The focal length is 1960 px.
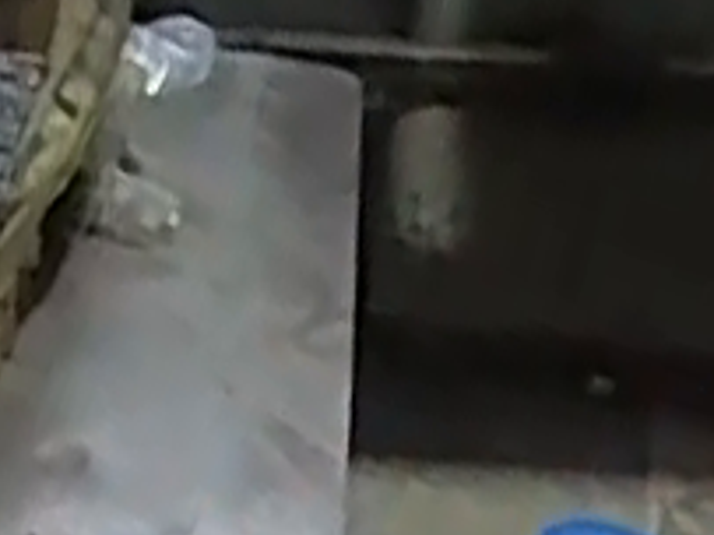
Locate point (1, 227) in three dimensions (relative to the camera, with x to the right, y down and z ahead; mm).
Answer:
(-104, -12, 568)

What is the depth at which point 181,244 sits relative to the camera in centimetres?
67.6

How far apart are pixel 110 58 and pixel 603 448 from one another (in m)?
0.97

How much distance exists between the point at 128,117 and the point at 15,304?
0.290 ft

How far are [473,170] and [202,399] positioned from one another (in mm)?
1029

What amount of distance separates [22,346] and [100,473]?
0.05 metres

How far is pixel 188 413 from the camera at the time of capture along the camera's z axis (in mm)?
614

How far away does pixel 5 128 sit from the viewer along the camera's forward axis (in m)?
0.65

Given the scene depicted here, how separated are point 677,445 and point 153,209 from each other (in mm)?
925

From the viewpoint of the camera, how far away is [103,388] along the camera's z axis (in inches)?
24.20

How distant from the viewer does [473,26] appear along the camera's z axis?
209.2 cm

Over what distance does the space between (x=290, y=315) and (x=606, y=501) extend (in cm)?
97.5

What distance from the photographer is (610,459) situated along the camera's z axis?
5.115ft

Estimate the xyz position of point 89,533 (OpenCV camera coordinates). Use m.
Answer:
(-0.081, 0.081, 0.591)

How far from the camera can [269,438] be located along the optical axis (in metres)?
0.61

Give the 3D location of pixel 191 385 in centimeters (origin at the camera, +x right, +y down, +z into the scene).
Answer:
(-5.3, 3.8, 62.5)

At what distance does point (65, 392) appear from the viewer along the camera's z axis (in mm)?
612

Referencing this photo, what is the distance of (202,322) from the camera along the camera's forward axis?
0.65 m
